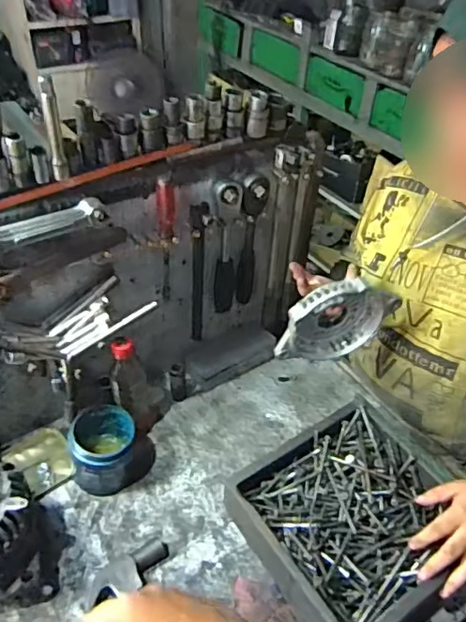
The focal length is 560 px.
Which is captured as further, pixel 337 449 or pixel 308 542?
pixel 337 449

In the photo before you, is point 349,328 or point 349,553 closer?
point 349,553

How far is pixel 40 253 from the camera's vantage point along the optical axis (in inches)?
28.16

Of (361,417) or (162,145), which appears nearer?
(162,145)

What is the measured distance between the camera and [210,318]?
984mm

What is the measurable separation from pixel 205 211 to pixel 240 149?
0.337ft

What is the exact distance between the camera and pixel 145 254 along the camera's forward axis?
32.63 inches

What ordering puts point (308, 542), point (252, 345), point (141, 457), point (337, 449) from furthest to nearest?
1. point (252, 345)
2. point (141, 457)
3. point (337, 449)
4. point (308, 542)

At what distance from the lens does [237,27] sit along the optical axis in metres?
2.073

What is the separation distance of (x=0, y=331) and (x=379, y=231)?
1.986 ft

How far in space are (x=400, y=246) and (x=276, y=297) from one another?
25.0 centimetres

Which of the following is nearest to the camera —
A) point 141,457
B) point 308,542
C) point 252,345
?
point 308,542

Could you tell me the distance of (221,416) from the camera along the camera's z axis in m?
0.943

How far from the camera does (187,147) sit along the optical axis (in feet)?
2.460

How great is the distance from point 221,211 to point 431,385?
0.422m

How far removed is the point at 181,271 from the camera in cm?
88.5

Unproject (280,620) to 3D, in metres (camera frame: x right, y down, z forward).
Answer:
(0.061, 0.386, 0.692)

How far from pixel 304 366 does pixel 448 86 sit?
532 millimetres

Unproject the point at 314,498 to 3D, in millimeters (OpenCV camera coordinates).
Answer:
(110, 249, 734)

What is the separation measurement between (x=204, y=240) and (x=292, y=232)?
18.4cm

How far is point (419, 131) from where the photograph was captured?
2.448ft

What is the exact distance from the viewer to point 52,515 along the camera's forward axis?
0.814 meters

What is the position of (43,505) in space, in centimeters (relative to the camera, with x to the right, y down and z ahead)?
(-27.0, 27.9, 82.0)
